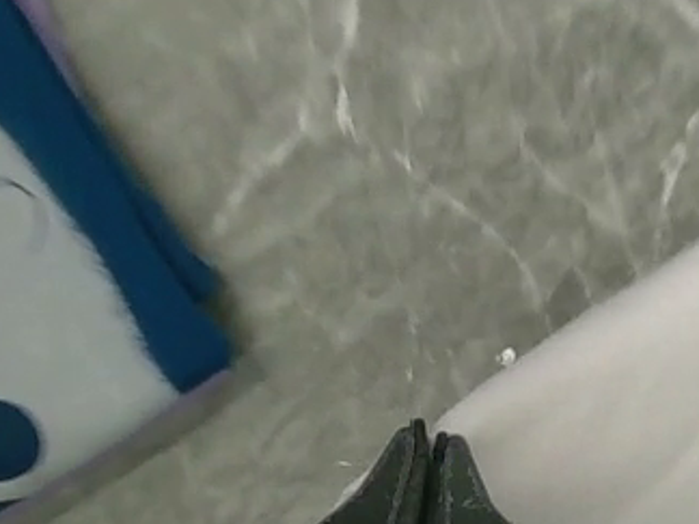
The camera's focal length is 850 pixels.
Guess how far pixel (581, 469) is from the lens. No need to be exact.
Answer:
about 11 inches
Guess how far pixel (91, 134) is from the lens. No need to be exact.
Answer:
about 12 inches
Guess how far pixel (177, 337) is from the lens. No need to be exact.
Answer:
about 11 inches
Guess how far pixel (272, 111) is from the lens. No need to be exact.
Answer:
about 14 inches
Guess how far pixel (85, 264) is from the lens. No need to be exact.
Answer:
about 11 inches
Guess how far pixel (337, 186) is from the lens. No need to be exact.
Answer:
about 13 inches
